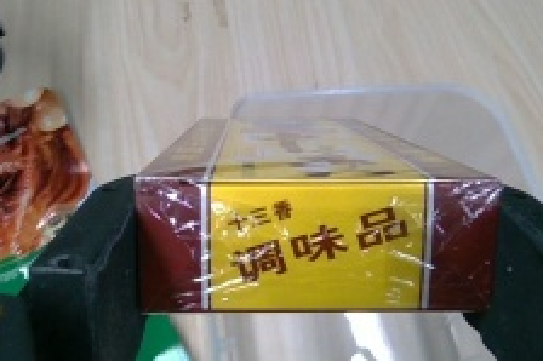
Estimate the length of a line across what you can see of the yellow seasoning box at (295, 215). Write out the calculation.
Physical size ≈ 5.8 cm
Edge pixels: (139, 215), (495, 215)
Apparent size = 495 - 139 = 356 px
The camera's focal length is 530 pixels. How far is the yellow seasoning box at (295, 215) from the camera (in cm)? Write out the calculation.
Distance from the camera = focal length * physical size / apparent size = 530 * 5.8 / 356 = 8.6 cm
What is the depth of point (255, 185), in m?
0.08
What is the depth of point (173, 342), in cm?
26.3
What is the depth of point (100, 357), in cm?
7.0
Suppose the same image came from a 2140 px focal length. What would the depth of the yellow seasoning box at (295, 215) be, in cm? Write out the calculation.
Distance from the camera = focal length * physical size / apparent size = 2140 * 5.8 / 356 = 34.9 cm
